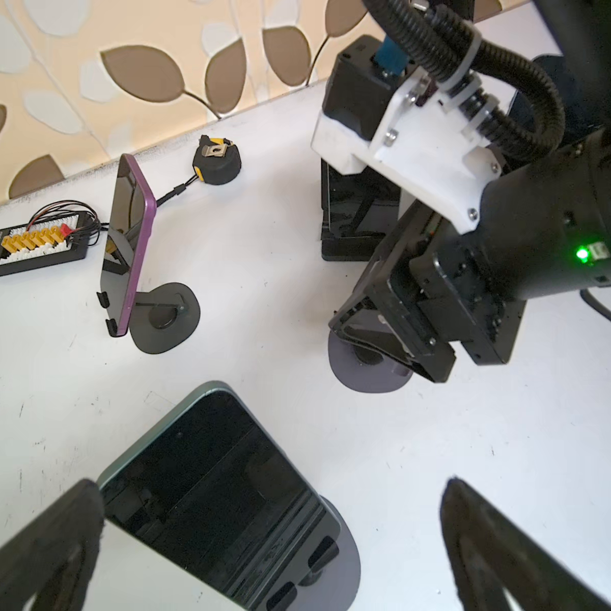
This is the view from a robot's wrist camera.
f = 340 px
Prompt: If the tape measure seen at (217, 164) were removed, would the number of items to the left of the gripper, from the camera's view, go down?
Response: yes

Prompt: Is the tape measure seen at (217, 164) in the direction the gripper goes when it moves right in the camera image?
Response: no

